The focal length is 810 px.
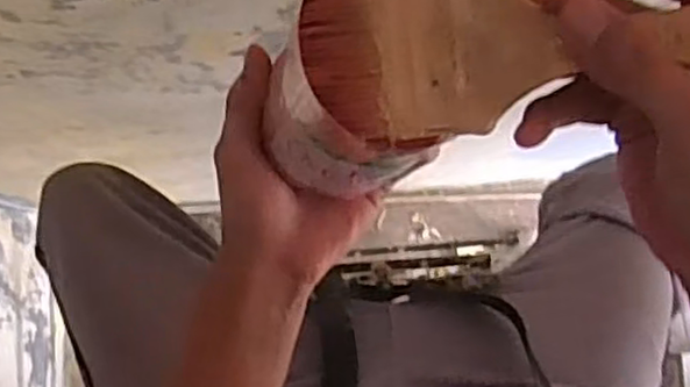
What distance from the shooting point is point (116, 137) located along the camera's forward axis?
4.927 ft

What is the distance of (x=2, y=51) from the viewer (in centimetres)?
95.2

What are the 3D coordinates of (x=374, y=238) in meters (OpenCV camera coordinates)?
(0.096, 0.145, 2.618)

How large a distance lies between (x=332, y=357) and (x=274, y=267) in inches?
6.13

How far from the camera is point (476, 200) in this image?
274.8 centimetres

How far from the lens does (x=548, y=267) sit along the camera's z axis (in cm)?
71.1

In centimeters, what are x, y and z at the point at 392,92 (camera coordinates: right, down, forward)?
(1.8, -3.8, 29.8)

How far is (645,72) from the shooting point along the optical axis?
24.6 centimetres

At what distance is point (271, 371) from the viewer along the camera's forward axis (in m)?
0.44

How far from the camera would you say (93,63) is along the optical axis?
99.0cm

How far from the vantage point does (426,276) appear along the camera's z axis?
65.8 cm

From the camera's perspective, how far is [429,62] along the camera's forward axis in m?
0.29

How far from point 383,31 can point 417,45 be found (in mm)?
14

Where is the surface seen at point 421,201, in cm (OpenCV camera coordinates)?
(25.4, 2.5, 265.3)
